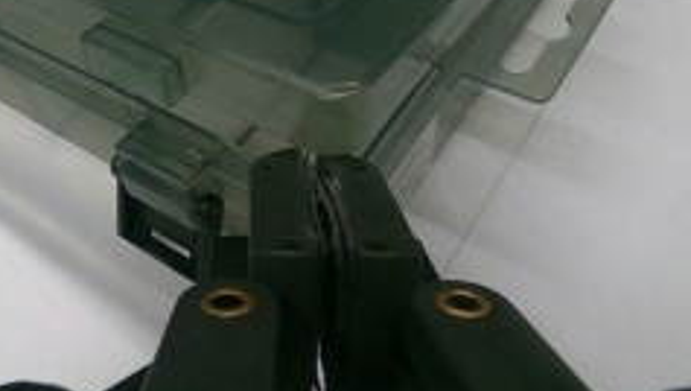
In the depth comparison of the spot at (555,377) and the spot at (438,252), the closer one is the spot at (555,377).
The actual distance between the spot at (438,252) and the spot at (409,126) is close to 4.0 centimeters.
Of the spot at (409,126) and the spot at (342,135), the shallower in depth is the spot at (342,135).
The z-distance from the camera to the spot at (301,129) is 9.0 centimeters.
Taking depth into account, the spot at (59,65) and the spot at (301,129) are 6.9 centimeters apart.
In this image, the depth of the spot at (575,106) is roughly 17.1 centimeters.
